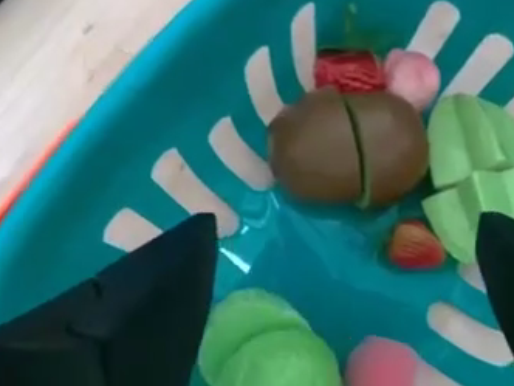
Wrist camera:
A scanner reads this picture one horizontal line at a time, beginning with the bottom line. Which of the strawberry at (414,250) or the green ball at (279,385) does it reach first? the green ball
Explaining to a person looking back at the camera: is the green ball on their right or left relative to the strawberry at (414,250)? right
If you number the objects in this photo along a horizontal line so that the green ball gets a larger number than the strawberry at (414,250), do you start counting from the left or right? right
Cutting away the image from the bottom up, is the green ball gone before the strawberry at (414,250)? yes
